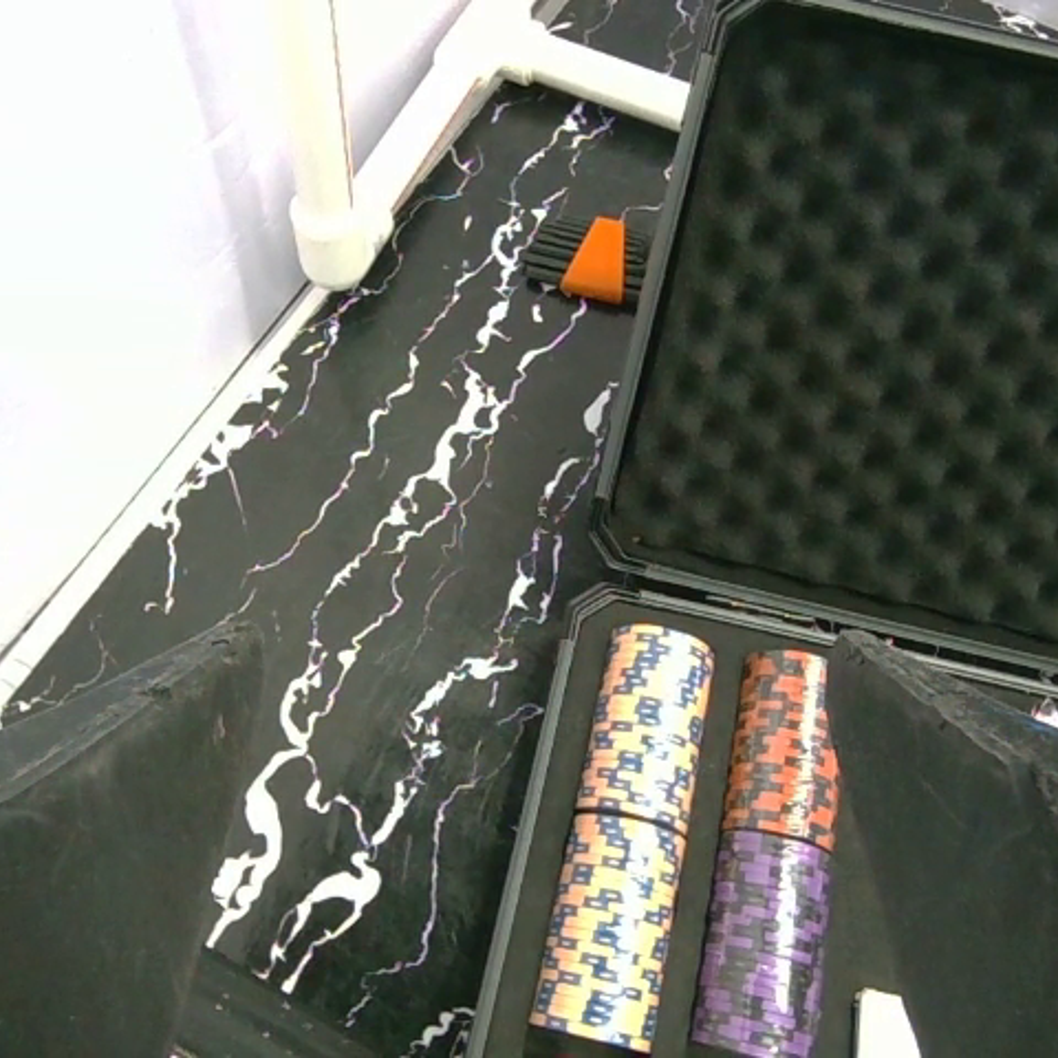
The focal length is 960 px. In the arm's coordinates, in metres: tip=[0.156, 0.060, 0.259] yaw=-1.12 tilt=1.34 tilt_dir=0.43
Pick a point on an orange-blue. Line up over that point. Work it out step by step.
Orange-blue: pixel (640, 818)
Spot straight below the gripper: (494, 866)
Gap right in the picture ~ 0.046 m
Gap up in the picture ~ 0.008 m
Picture right, in the arm's axes = (cos(yaw), sin(yaw)) = (cos(-1.12), sin(-1.12)) = (0.436, -0.900)
Picture up, in the arm's axes = (-sin(yaw), cos(yaw)) = (0.900, 0.436)
Move = gap right * picture right + gap up * picture up = 0.046 * (0.436, -0.900) + 0.008 * (0.900, 0.436) = (0.027, -0.038) m
Goal = tip + move = (0.156, 0.060) + (0.027, -0.038) = (0.183, 0.022) m
Length of the move = sqrt(0.027**2 + (-0.038)**2) = 0.047 m
Lined up before the move (within 0.02 m)? 0.047 >= 0.02, so no
